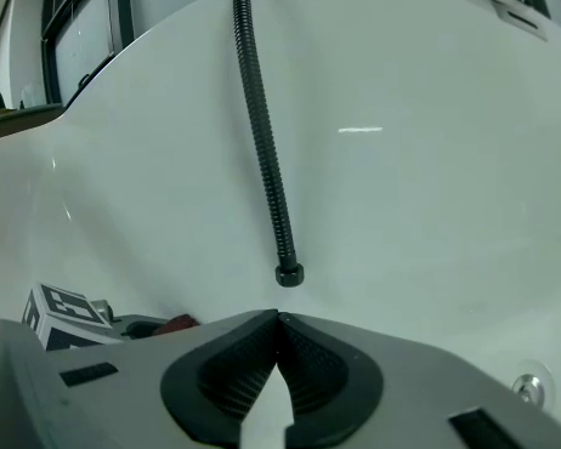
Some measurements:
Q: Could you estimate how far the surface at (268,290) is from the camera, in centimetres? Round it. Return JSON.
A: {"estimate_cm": 18}
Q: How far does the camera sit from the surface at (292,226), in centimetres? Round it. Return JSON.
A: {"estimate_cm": 15}
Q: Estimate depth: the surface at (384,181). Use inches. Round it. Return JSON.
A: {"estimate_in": 5}
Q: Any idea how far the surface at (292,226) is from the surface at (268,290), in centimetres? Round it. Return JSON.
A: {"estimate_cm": 7}
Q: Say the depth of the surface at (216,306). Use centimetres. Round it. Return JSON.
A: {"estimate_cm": 20}
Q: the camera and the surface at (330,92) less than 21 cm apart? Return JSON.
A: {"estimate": true}
